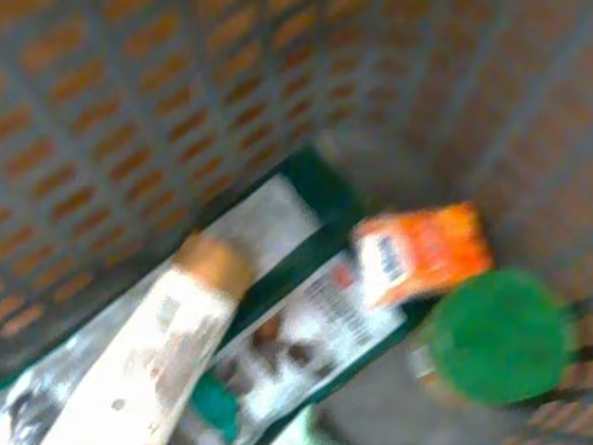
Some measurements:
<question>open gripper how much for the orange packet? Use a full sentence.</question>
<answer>Side to side, the width of the orange packet is about 2.0in.</answer>
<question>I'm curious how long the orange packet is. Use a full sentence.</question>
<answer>The physical length of the orange packet comes to roughly 3.0in.</answer>
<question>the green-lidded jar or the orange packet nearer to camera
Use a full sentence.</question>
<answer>Of the green-lidded jar and the orange packet, the shallower in depth is the green-lidded jar.</answer>
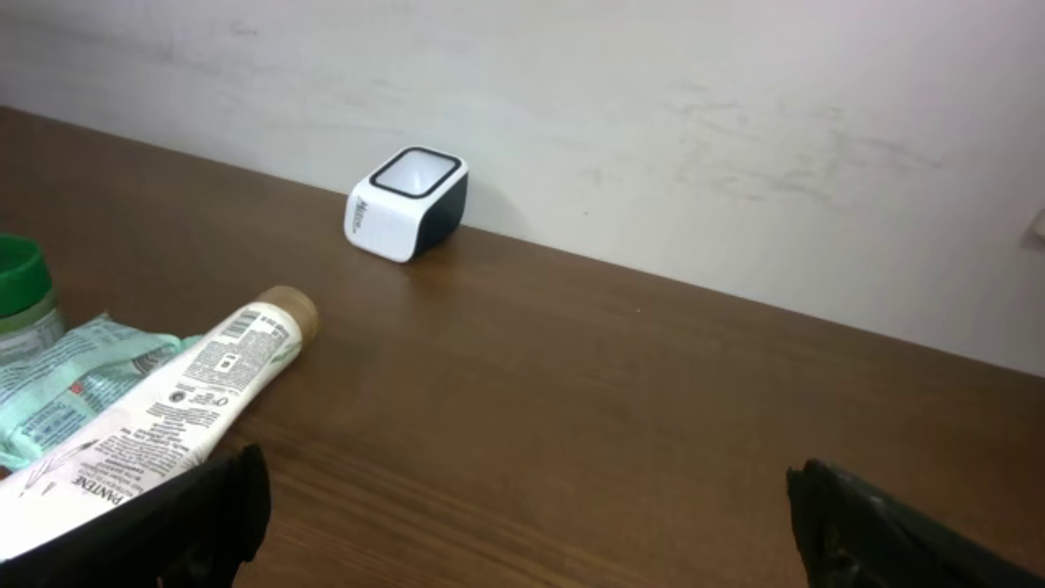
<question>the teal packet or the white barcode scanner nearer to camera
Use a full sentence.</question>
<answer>Of the teal packet and the white barcode scanner, the shallower in depth is the teal packet.</answer>
